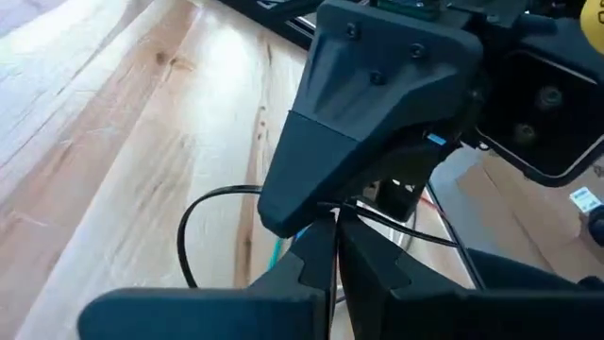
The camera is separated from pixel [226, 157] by 23.2 cm.
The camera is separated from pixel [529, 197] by 208.9 cm.
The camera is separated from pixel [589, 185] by 183.9 cm.
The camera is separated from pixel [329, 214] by 10.2 cm.
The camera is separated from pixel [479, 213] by 231.7 cm.
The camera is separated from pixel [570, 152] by 10.9 cm.
